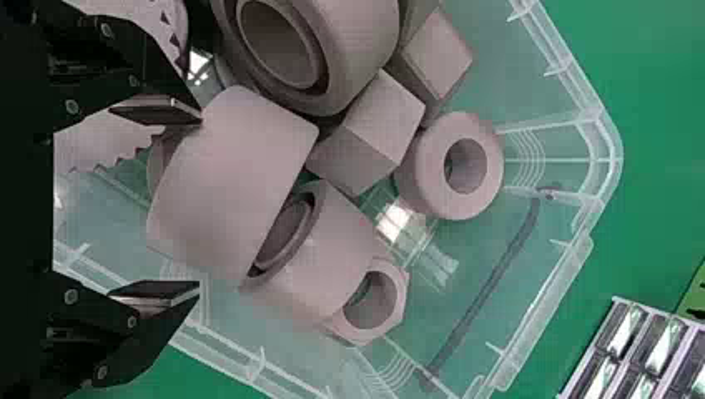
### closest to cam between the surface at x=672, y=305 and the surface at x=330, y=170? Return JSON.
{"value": "surface at x=330, y=170"}

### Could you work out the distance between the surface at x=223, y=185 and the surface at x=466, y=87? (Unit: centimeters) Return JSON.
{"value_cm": 23.1}

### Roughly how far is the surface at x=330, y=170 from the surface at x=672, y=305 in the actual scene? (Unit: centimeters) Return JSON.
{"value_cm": 63.7}

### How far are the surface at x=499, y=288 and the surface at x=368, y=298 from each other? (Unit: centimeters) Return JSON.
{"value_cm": 11.8}

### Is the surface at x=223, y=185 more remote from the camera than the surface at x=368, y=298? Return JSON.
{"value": false}

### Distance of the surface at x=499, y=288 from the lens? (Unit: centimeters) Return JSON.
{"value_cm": 28.2}

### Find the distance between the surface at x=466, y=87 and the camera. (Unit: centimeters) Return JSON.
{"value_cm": 31.1}

